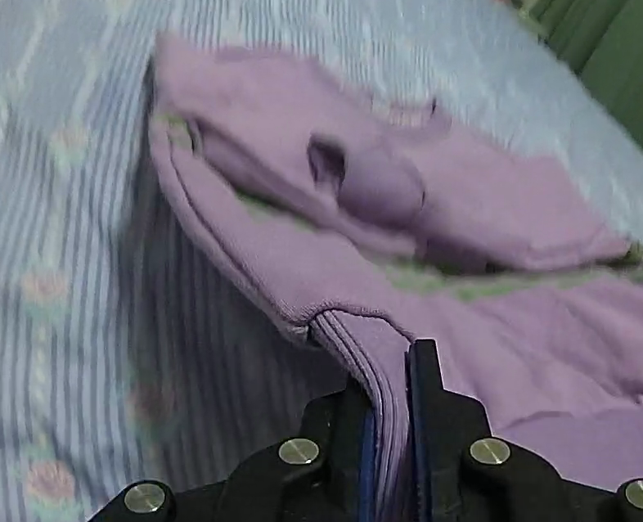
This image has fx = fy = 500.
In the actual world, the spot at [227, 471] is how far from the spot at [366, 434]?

Around 12.2 cm, point to point.

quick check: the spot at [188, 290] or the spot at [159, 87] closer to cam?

Should be the spot at [188, 290].

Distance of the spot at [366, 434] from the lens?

About 9.4 cm.

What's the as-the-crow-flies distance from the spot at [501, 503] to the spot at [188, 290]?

About 18.8 cm, straight-line.

